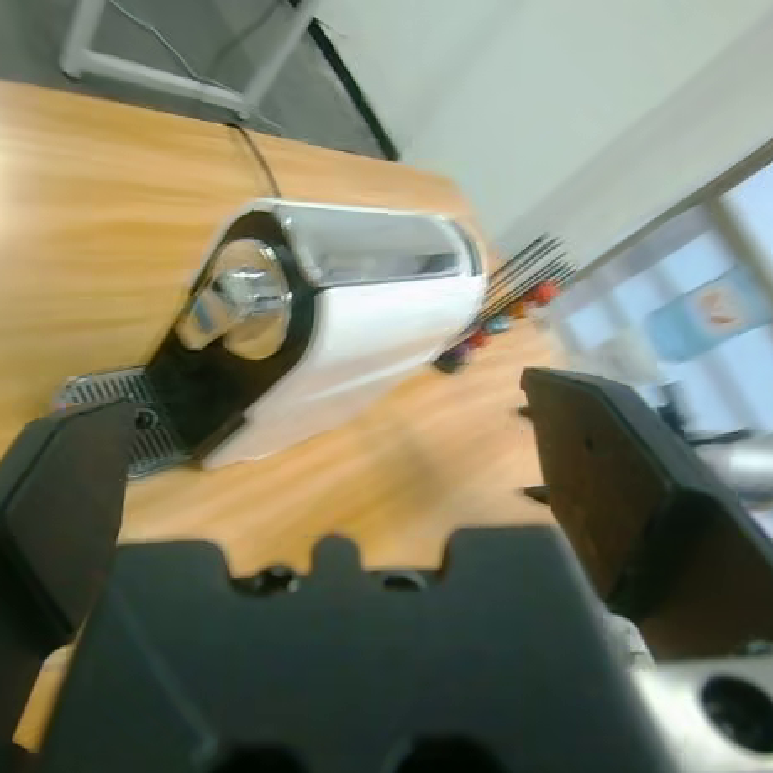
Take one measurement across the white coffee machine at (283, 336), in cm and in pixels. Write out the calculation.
True size ≈ 26.0 cm
Opposite edges: (142, 475), (410, 213)
Apparent size = √((410 − 142)² + (475 − 213)²) = 375 px
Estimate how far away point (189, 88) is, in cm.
184.6
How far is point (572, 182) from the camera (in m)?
2.084
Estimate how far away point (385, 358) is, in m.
0.347
